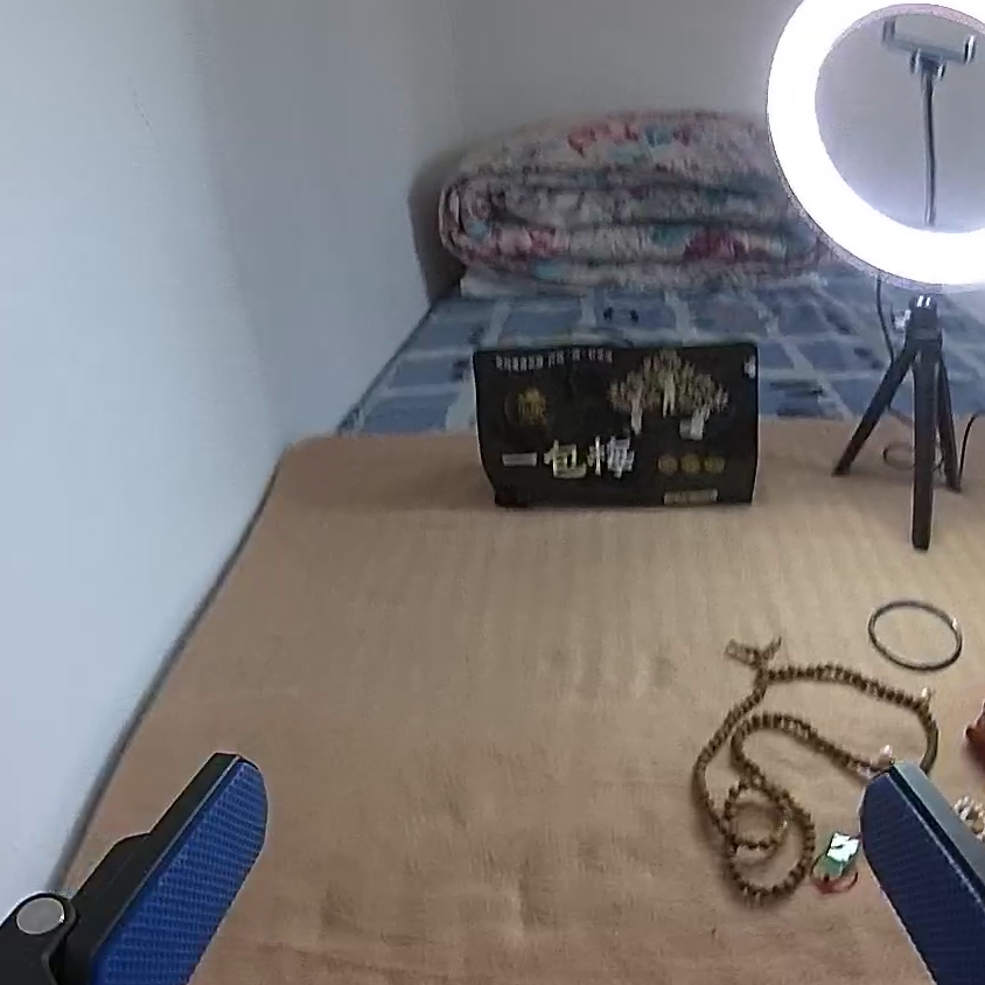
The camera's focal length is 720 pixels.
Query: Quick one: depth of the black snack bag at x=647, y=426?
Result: About 23.3 inches from the camera.
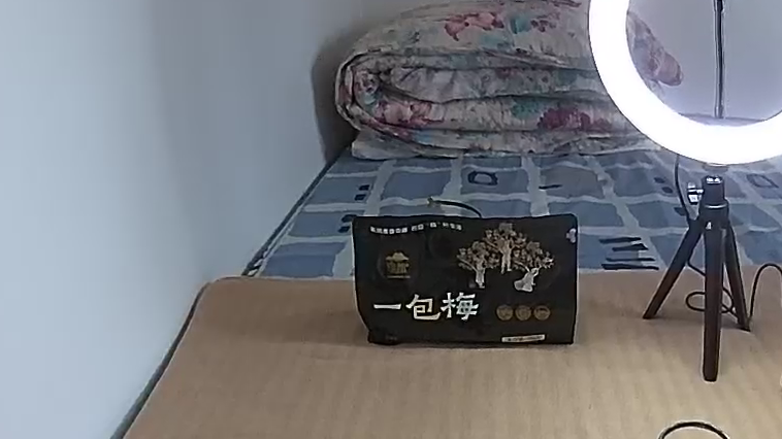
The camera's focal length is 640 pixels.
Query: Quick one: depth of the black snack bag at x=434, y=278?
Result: About 26.5 inches from the camera.
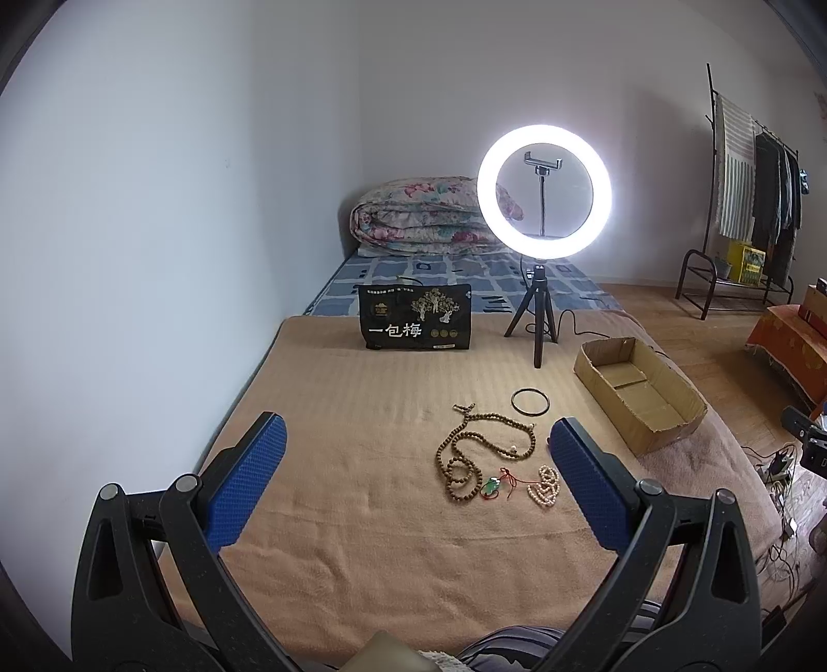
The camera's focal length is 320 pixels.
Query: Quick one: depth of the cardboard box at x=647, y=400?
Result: About 19.0 inches from the camera.
